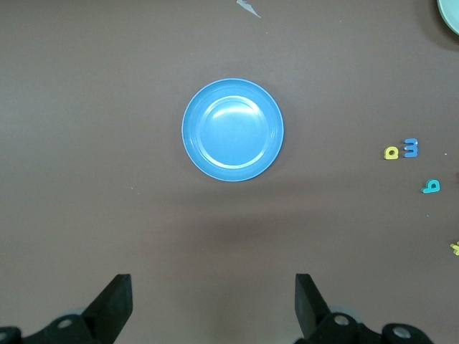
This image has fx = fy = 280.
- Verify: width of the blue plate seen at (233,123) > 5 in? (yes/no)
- Yes
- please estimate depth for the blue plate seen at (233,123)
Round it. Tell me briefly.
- The blue plate seen at (233,123) is at a depth of 55 cm.
